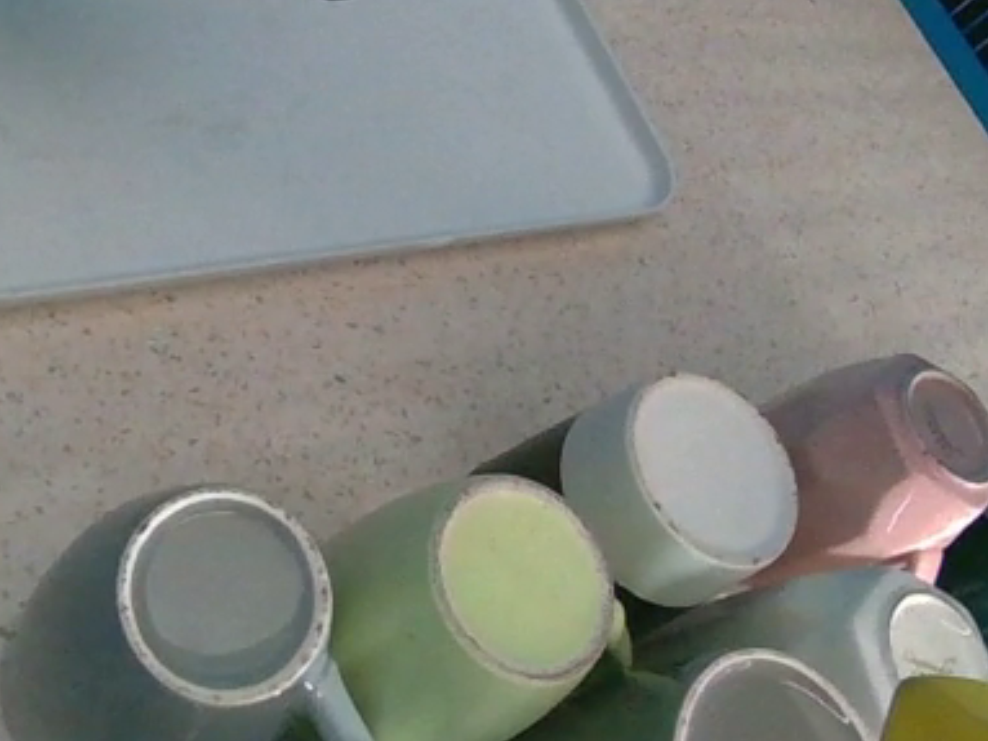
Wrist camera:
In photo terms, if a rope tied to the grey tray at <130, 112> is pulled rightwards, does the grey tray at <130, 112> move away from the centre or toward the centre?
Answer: Toward the centre
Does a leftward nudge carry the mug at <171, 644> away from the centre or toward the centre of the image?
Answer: Away from the centre
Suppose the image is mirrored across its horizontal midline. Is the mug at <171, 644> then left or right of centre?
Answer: Left
